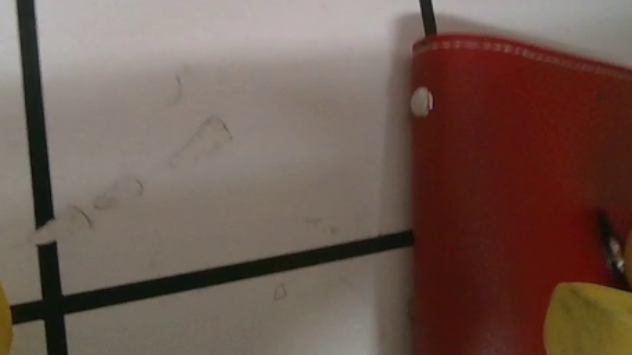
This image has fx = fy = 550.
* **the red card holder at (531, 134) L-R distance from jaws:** 6.2 cm to the right.
